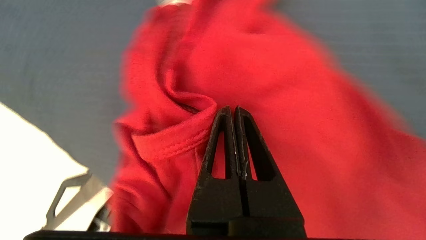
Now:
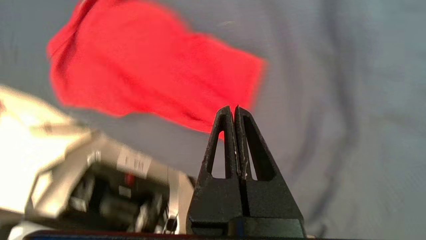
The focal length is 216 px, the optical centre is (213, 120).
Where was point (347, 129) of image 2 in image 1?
out of view
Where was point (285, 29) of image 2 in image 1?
out of view
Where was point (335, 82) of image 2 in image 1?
out of view
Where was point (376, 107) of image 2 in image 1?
out of view
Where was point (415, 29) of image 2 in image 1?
out of view
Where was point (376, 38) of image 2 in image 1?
out of view
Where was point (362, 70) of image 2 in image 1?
out of view
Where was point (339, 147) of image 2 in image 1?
out of view
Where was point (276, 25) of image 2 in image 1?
out of view
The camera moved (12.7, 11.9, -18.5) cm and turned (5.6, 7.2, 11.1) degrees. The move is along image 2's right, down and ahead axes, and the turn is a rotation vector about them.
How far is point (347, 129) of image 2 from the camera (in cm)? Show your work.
Match in image 1: out of view, so can't triangulate
Depth ≈ 34.8 cm
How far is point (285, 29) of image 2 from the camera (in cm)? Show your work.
Match in image 1: out of view, so can't triangulate
Depth ≈ 36.0 cm
